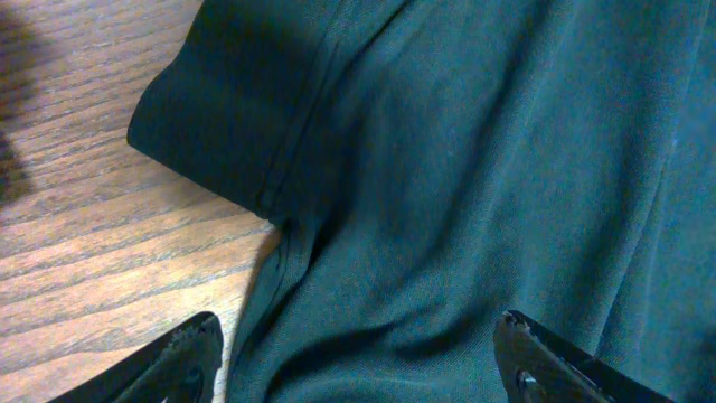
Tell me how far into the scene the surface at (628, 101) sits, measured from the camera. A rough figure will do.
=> 8 in
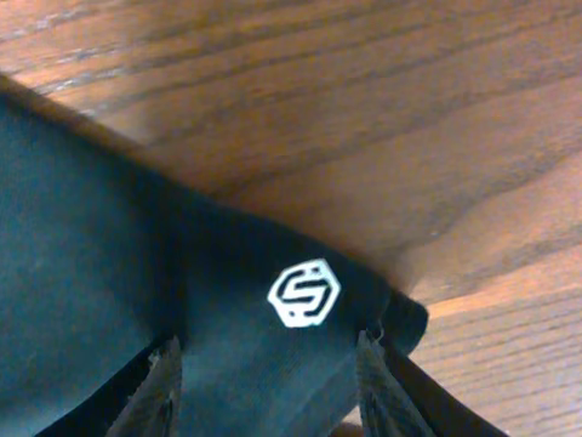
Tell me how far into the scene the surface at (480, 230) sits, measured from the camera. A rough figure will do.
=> 4 in
